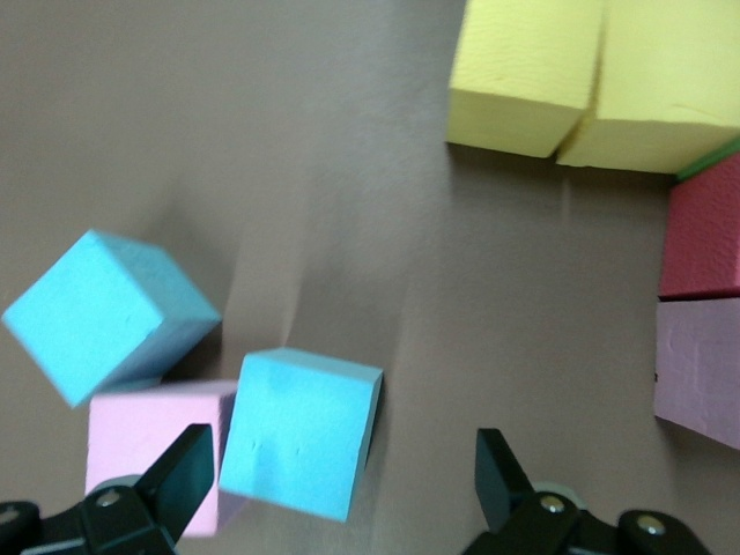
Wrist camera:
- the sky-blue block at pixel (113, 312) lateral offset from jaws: 4.3 inches to the left
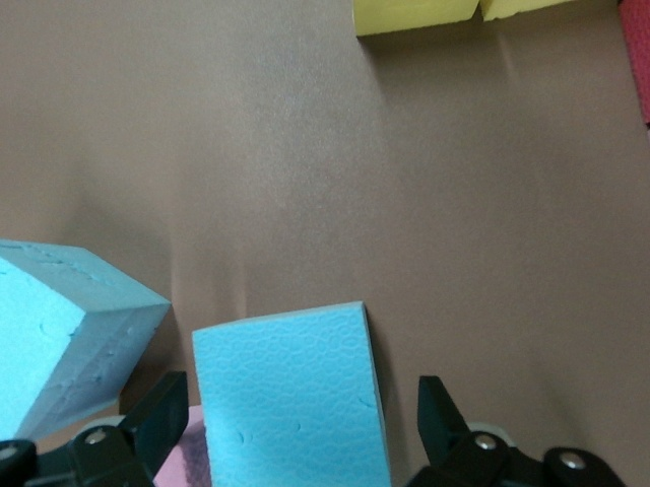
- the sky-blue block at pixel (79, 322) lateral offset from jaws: 3.1 inches to the left
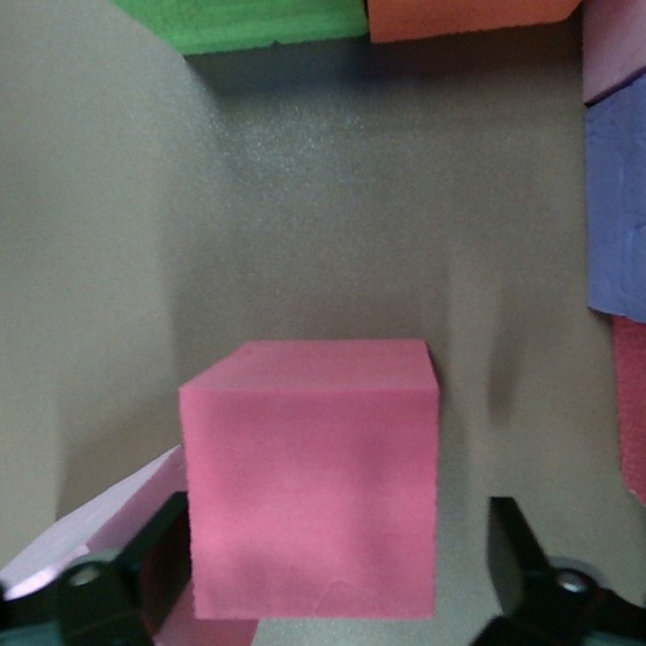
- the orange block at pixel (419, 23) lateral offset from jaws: 0.9 inches to the right
